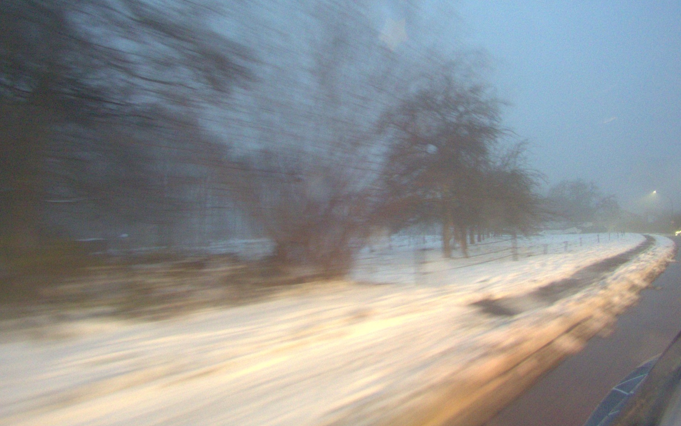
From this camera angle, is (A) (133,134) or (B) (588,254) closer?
(A) (133,134)

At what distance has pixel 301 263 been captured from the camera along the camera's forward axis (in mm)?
6446

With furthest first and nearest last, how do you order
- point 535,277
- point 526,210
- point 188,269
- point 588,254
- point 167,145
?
point 526,210, point 588,254, point 535,277, point 188,269, point 167,145

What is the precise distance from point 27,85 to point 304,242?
166 inches

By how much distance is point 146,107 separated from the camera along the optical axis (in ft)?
13.1

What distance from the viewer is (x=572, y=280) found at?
319 inches

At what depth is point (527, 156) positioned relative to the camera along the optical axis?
20.5 meters

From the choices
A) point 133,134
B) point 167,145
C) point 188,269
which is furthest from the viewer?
point 188,269

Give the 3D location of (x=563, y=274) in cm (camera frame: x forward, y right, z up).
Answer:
(859, 526, -141)

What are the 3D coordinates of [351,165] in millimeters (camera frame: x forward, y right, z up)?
(6025, 178, 759)

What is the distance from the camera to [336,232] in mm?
6525

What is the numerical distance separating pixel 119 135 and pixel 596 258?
12.5 m

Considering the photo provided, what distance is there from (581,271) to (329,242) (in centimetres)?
696

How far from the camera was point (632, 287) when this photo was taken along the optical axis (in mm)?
7318

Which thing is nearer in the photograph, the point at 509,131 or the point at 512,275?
the point at 512,275

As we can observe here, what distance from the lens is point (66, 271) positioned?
4826 mm

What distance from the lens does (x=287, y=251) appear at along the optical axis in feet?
20.9

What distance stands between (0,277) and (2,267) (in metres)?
0.14

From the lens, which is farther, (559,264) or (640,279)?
(559,264)

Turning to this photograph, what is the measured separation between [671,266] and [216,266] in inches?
499

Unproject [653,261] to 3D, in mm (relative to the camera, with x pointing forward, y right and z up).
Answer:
(10366, 8887, -1331)

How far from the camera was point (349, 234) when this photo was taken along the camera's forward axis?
6743 mm

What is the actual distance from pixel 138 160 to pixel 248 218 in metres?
1.98
